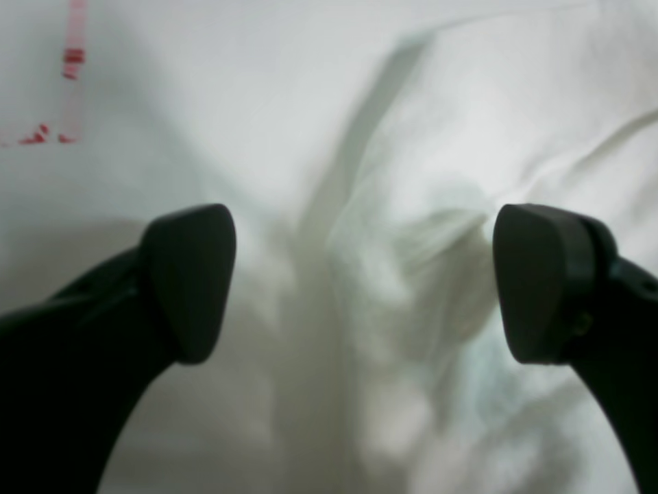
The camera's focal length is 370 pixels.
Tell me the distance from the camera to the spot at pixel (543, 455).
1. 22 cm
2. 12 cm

2. 12 cm

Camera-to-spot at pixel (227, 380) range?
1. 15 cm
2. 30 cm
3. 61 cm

1. 15 cm

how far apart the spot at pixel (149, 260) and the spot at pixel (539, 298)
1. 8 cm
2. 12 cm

1. 8 cm

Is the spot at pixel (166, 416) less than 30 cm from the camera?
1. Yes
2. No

1. Yes

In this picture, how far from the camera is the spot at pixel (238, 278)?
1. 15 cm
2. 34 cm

1. 15 cm

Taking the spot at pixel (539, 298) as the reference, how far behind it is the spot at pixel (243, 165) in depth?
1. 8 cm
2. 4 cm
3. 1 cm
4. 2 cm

1. 8 cm

